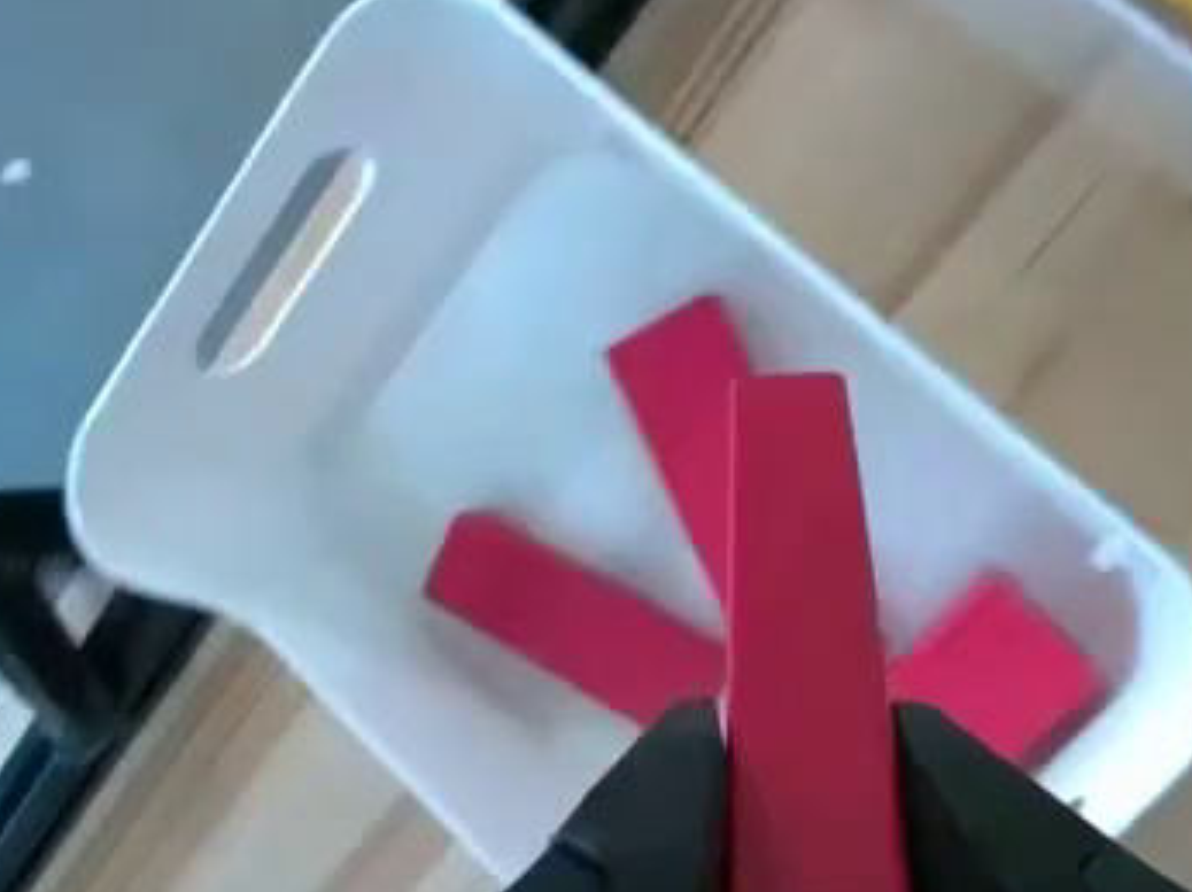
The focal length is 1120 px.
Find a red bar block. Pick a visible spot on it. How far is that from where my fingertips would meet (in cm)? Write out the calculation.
Where the fingertips would meet: at (803, 763), depth ≈ 11.0 cm
Red bar block: at (549, 607), depth ≈ 27.0 cm
Forward = object depth - fingertip depth = 27.0 - 11.0 = 16.0 cm
Right of the fingertips ≈ -4.6 cm
Down from the fingertips ≈ -1.0 cm
Distance = √(forward² + right² + down²) = √(16.0² + (-4.6)² + (-1.0)²) = 16.7 cm
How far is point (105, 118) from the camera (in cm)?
117.0
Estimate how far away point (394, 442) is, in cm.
29.2
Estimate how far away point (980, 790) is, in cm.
8.5
